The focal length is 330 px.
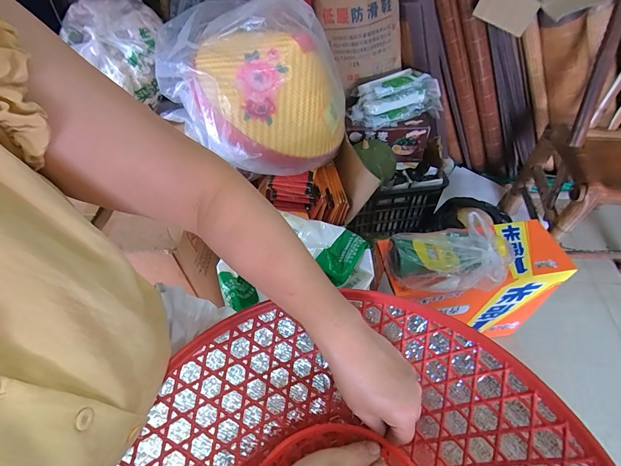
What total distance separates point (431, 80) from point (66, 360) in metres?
1.105

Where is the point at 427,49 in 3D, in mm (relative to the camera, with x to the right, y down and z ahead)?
(370, -581, 1031)

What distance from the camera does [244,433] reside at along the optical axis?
0.345m

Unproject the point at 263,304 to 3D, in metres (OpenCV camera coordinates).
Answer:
(-0.054, 0.081, 0.369)

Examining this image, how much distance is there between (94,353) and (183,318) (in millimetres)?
212

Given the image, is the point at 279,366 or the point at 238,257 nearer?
the point at 238,257

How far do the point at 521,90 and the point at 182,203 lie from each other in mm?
1353

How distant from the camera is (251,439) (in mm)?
345

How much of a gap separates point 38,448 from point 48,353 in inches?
2.04

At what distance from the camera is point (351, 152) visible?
0.873m

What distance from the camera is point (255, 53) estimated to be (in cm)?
72.1

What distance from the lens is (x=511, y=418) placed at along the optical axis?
0.958 ft

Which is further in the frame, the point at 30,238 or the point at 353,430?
the point at 353,430

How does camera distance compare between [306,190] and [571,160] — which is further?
[571,160]

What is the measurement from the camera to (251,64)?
0.714m

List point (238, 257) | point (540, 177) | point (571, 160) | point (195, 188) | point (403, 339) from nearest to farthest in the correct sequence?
point (195, 188), point (238, 257), point (403, 339), point (571, 160), point (540, 177)

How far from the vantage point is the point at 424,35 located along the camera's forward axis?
98.6 cm

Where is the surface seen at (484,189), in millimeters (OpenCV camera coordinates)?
(762, -192, 1422)

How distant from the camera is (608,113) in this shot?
1067 mm

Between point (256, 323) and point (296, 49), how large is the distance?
62.5 cm

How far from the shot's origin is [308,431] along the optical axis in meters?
0.334

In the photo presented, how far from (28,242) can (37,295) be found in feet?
0.101

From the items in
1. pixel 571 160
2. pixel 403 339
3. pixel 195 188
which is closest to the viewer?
pixel 195 188
